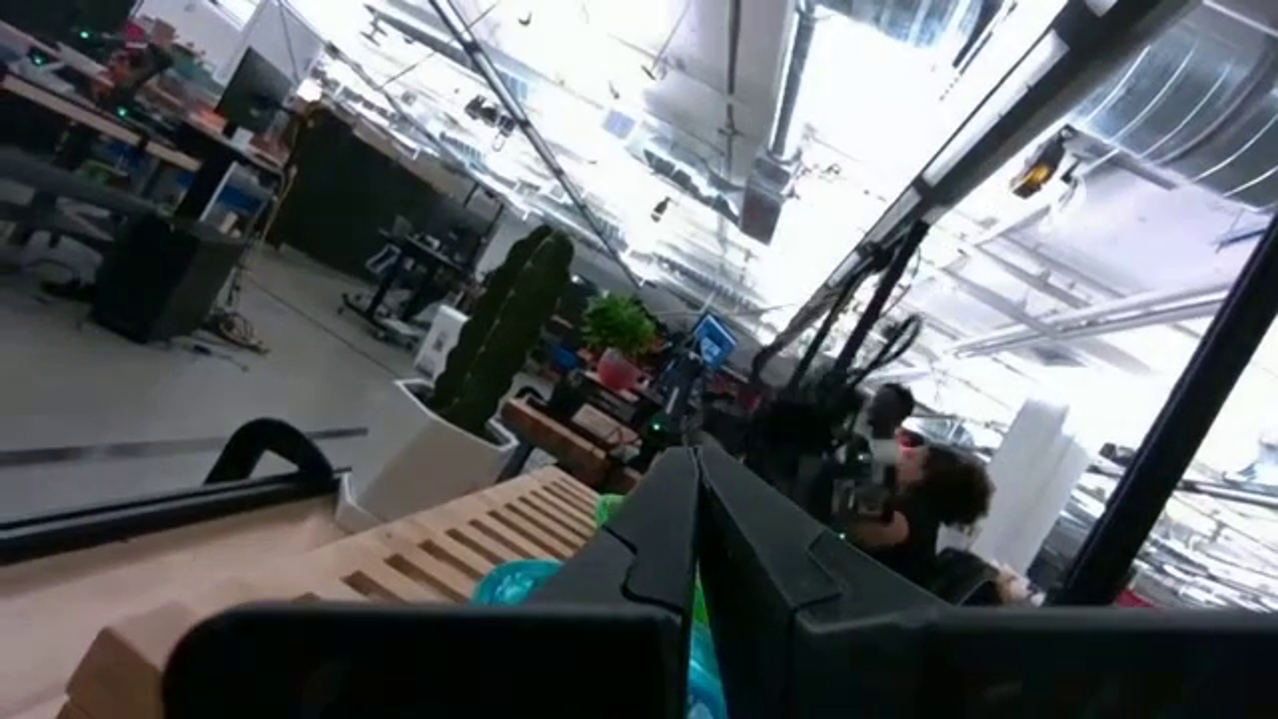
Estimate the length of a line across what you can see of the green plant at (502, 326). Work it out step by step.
True size ≈ 6.9 cm
Edge pixels: (474, 311), (534, 343)
Size in the image = √((534 − 474)² + (343 − 311)²) = 68 px
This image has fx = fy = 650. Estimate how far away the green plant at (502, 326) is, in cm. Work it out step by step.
Distance from the camera = focal length × true size / size in the image = 650 × 6.9 / 68 = 66.0 cm
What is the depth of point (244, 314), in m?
4.358
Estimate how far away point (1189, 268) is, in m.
3.528
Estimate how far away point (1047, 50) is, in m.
1.782
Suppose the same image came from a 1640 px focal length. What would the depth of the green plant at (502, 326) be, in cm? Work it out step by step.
Distance from the camera = focal length × true size / size in the image = 1640 × 6.9 / 68 = 166.4 cm
